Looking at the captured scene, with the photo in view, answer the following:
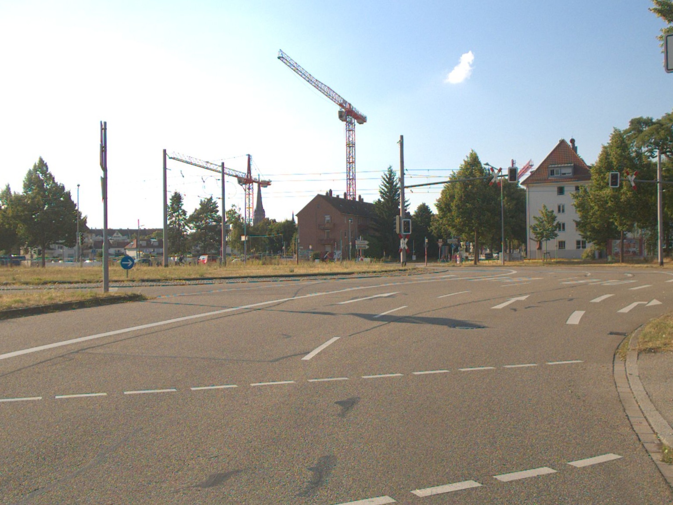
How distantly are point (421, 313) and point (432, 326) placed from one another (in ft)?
9.61

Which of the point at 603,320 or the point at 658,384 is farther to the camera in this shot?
the point at 603,320

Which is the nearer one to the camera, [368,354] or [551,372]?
[551,372]

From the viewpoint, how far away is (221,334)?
43.0 ft

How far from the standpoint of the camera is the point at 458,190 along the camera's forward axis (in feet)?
254

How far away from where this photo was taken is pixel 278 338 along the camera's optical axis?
486 inches

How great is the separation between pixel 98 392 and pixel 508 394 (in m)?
4.42

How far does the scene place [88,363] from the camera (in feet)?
31.4

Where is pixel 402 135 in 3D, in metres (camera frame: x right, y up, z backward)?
(4.54, 7.62, -48.54)

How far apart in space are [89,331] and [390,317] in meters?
6.42

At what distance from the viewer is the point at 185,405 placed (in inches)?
275

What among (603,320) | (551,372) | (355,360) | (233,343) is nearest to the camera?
(551,372)

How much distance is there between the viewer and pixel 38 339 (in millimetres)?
12334

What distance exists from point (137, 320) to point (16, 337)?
321 cm

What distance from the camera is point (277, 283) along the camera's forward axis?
1164 inches

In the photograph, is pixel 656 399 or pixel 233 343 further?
pixel 233 343

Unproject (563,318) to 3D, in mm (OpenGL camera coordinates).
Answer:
(4979, -1371, -15578)

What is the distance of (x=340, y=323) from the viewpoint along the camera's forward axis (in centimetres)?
1497

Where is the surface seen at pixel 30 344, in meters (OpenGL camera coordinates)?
(-5.00, -1.42, -11.59)

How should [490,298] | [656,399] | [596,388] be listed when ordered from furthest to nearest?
[490,298]
[596,388]
[656,399]

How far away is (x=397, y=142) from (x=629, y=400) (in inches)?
1671

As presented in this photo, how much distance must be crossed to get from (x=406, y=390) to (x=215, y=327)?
702cm

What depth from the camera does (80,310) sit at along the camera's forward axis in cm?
1788
